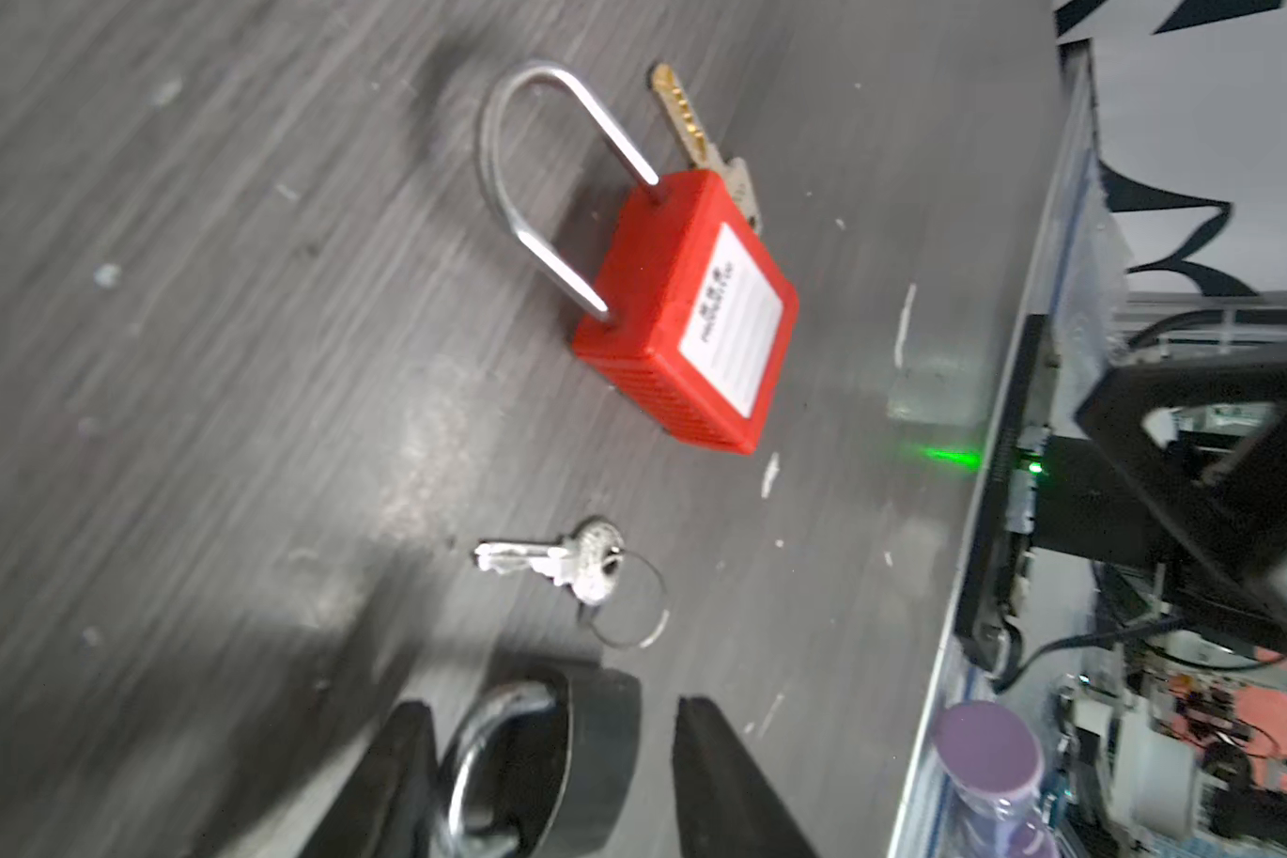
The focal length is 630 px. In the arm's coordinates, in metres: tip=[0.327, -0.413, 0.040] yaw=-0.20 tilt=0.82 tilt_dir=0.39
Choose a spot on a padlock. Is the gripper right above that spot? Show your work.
Padlock: at (550, 732)
Going straight down, the gripper lands at: (480, 700)
Offset right in the image ~ 0.013 m
Offset up in the image ~ -0.009 m
Image right, in the arm's axes = (cos(yaw), sin(yaw)) = (cos(-0.20), sin(-0.20)) = (0.980, -0.199)
Image up, in the arm's axes = (-sin(yaw), cos(yaw)) = (0.199, 0.980)
Move = offset right * image right + offset up * image up = 0.013 * (0.980, -0.199) + (-0.009) * (0.199, 0.980) = (0.011, -0.011) m
Goal = tip + move = (0.327, -0.413) + (0.011, -0.011) = (0.338, -0.424) m
Length of the move = sqrt(0.011**2 + (-0.011)**2) = 0.016 m
Lined up (within 0.02 m)? 0.016 < 0.02, so yes
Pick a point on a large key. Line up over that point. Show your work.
Large key: at (701, 149)
Going straight down, the gripper lands at: (480, 700)
Offset right in the image ~ 0.066 m
Offset up in the image ~ 0.099 m
Image right, in the arm's axes = (cos(yaw), sin(yaw)) = (cos(-0.20), sin(-0.20)) = (0.980, -0.199)
Image up, in the arm's axes = (-sin(yaw), cos(yaw)) = (0.199, 0.980)
Move = offset right * image right + offset up * image up = 0.066 * (0.980, -0.199) + 0.099 * (0.199, 0.980) = (0.084, 0.084) m
Goal = tip + move = (0.327, -0.413) + (0.084, 0.084) = (0.411, -0.329) m
Length of the move = sqrt(0.084**2 + 0.084**2) = 0.119 m
Lined up before the move (within 0.02 m)? 0.119 >= 0.02, so no
